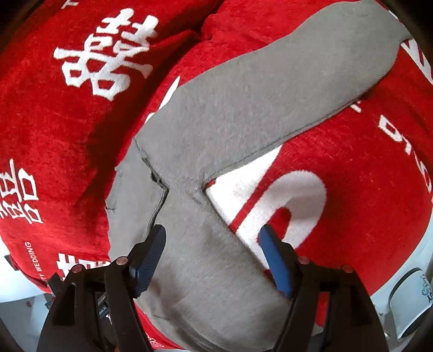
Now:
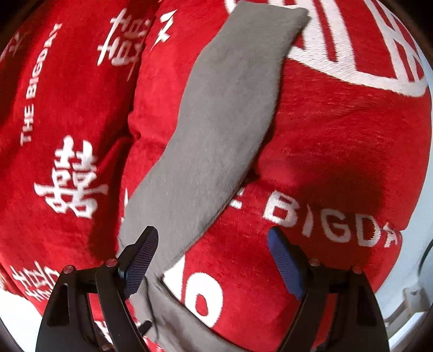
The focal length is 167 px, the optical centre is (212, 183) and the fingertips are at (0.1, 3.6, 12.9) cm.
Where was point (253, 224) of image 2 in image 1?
[370, 128]
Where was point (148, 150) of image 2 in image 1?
[233, 44]
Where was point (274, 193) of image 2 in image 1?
[386, 114]
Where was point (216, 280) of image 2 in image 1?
[323, 181]
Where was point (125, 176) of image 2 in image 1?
[182, 65]
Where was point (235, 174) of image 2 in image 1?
[362, 84]
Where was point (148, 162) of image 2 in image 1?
[233, 51]
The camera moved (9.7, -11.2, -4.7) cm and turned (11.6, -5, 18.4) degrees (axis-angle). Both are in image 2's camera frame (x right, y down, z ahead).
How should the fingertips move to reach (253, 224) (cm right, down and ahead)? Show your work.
Same point in image 1: (370, 128)
Lens distortion: too large to triangulate
Estimated depth ≈ 14.0 cm
Right of the camera ≈ 3.6 cm
Down from the camera ≈ 3.5 cm
From the fingertips = (right, down, depth) - fingertips = (3.6, 3.5, 14.0) - (0.1, 3.6, 12.9) = (3.5, -0.1, 1.1) cm
Between the fingers? maybe
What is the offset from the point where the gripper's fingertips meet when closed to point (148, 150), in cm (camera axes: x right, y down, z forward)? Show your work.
Same point in image 1: (233, 44)
Lens distortion: large, but it mostly cancels out here
With the camera's turn undone = (233, 44) rotated by (-11.6, 5, -18.4) degrees = (209, 91)
Parallax in x = 209 - 148 = 61 px
Pixels from centre = 209 - 212 = -3 px
Depth = (focal length * move right - pixels from centre * move ahead) / parallax = (167 * 9.7 - (-3) * (-4.7)) / 61 = (1619.9 - 14.1) / 61 = 1605.8 / 61 = 26.3 cm
Right of the camera ≈ -10.8 cm
Down from the camera ≈ -5.6 cm
From the fingertips = (right, down, depth) - fingertips = (-10.8, -5.6, 26.3) - (0.1, 3.6, 12.9) = (-10.9, -9.2, 13.4) cm
Between the fingers? no
